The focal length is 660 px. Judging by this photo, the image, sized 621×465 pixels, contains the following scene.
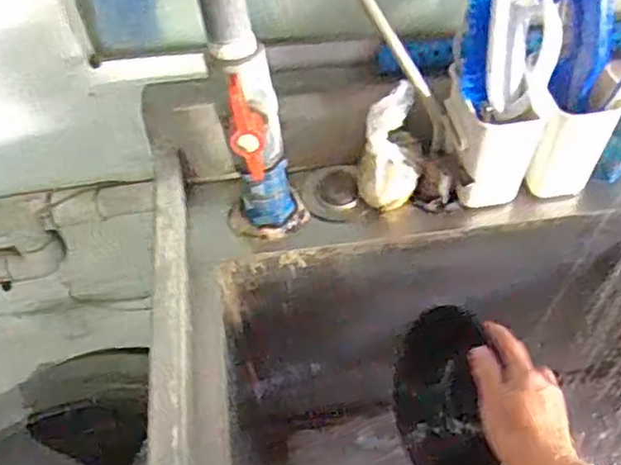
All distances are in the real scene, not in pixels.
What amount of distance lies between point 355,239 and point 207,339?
173 millimetres

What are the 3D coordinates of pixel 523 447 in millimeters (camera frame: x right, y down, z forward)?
(162, 164, 478)

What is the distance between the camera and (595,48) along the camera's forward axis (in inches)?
21.08

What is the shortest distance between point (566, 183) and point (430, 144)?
0.476 ft

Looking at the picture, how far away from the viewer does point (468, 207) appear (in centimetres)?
63.3

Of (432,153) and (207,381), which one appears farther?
(432,153)

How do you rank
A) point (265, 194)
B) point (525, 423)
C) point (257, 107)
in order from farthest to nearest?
point (265, 194)
point (257, 107)
point (525, 423)

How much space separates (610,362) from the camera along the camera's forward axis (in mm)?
916

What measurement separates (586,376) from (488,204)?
465 millimetres

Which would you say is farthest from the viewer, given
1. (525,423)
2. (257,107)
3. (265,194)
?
(265,194)

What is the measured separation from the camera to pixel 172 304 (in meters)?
0.546

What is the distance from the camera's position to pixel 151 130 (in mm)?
658

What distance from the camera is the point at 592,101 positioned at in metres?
0.565

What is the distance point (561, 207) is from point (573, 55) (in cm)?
15.5

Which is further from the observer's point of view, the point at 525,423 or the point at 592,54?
the point at 592,54

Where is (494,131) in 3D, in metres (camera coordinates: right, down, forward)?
(0.154, -0.084, 0.540)

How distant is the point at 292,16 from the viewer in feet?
2.026

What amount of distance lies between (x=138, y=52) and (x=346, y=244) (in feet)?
0.869

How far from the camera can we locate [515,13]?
548 millimetres

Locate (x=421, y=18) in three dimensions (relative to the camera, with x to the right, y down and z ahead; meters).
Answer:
(0.112, -0.213, 0.658)

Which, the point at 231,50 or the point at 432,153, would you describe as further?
the point at 432,153

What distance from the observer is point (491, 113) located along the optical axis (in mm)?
547

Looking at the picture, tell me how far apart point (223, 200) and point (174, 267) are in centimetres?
13.1
